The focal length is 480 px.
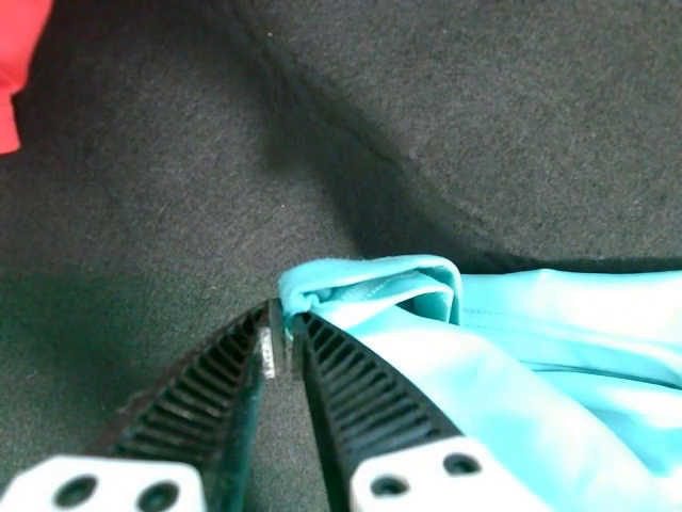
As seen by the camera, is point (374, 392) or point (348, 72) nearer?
point (374, 392)

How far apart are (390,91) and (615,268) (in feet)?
0.390

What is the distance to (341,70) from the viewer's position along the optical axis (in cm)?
19.4

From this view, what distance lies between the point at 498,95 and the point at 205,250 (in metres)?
0.137

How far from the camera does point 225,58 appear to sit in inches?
7.77

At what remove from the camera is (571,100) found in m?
0.193

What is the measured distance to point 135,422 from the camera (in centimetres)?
8.4

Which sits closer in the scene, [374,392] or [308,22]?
[374,392]

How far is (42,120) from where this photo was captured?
21.1cm

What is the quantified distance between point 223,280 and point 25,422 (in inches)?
4.98

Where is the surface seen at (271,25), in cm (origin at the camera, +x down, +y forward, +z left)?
(-9.0, 19.6, 2.3)

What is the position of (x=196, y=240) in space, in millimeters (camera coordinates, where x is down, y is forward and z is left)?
(-4, 210, 58)

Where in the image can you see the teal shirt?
(512, 353)

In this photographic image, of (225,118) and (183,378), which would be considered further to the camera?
(225,118)

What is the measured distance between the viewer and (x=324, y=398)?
0.094 meters

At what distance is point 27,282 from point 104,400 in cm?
6.5

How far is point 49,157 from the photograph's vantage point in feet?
0.699

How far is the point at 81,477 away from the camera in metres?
0.071
